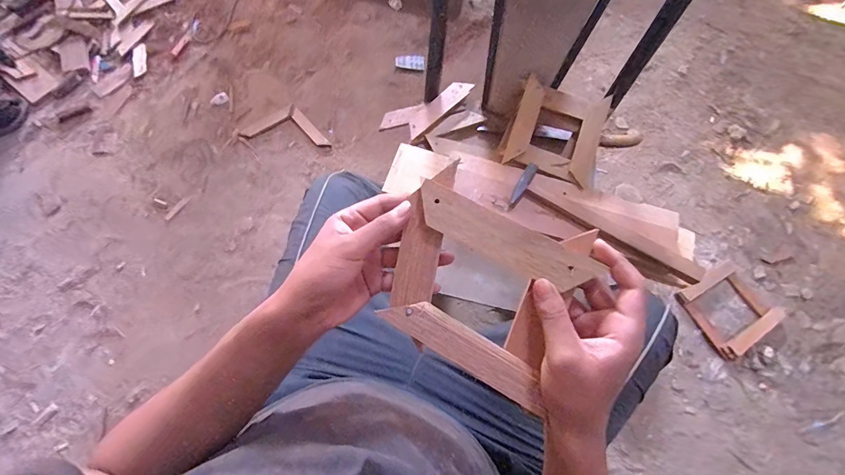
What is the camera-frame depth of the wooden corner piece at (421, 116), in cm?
75.4
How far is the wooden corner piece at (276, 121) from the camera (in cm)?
124.3
